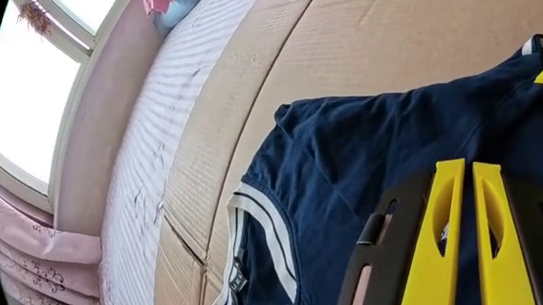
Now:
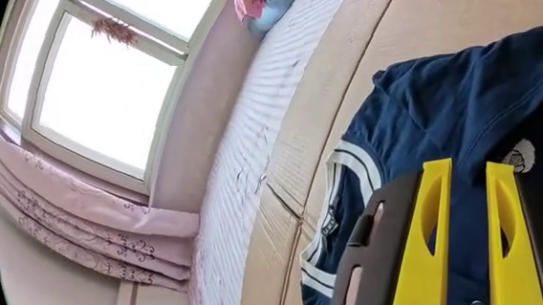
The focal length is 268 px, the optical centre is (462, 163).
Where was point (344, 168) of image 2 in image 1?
[247, 215]
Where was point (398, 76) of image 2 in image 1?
[303, 118]
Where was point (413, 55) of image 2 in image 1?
[320, 92]
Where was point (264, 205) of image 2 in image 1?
[164, 240]
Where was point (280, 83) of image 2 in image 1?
[178, 94]
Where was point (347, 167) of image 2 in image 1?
[250, 215]
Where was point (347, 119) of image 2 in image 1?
[247, 156]
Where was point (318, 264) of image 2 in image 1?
out of view
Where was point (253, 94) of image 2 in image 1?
[151, 102]
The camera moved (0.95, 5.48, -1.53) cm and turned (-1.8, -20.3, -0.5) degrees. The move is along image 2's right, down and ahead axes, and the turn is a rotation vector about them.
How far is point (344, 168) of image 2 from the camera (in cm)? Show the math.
In image 1: (247, 215)
Lens distortion: too large to triangulate
Estimated depth ≈ 43.3 cm
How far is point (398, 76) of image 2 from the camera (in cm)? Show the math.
In image 1: (303, 118)
Lens distortion: too large to triangulate
Estimated depth ≈ 38.4 cm
